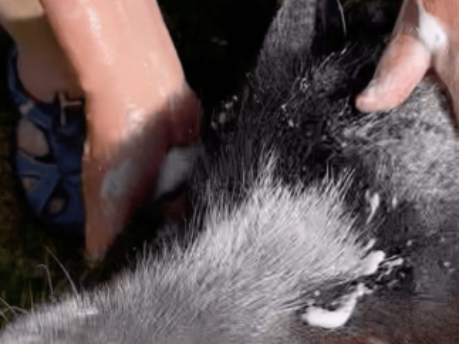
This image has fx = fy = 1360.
1. depth from camera for the blue sandal seen at 57,159
A: 0.1 metres
B: 1.3 metres
C: 0.6 metres
D: 0.3 metres
B
